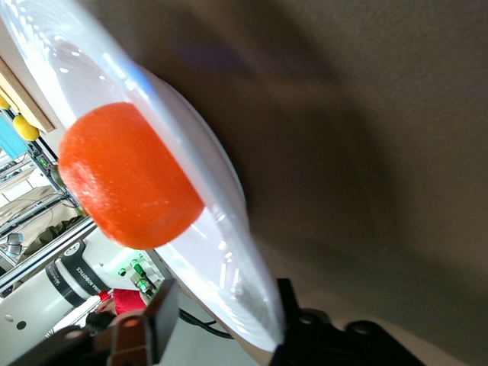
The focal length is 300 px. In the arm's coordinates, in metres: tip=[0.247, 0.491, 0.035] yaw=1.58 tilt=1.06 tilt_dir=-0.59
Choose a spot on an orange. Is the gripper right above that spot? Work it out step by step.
Orange: at (126, 178)
Spot straight below the gripper: (270, 248)
Offset right in the image ≈ -0.041 m
Offset up in the image ≈ 0.074 m
Image right, in the arm's axes = (cos(yaw), sin(yaw)) = (cos(1.58), sin(1.58)) = (-0.009, 1.000)
Image up, in the arm's axes = (-sin(yaw), cos(yaw)) = (-1.000, -0.009)
Move = offset right * image right + offset up * image up = -0.041 * (-0.009, 1.000) + 0.074 * (-1.000, -0.009) = (-0.074, -0.042) m
New position = tip + move = (0.247, 0.491) + (-0.074, -0.042) = (0.173, 0.449) m
Length of the move = sqrt((-0.074)^2 + (-0.042)^2) = 0.085 m
Lined up (within 0.02 m)? 0.085 >= 0.02, so no
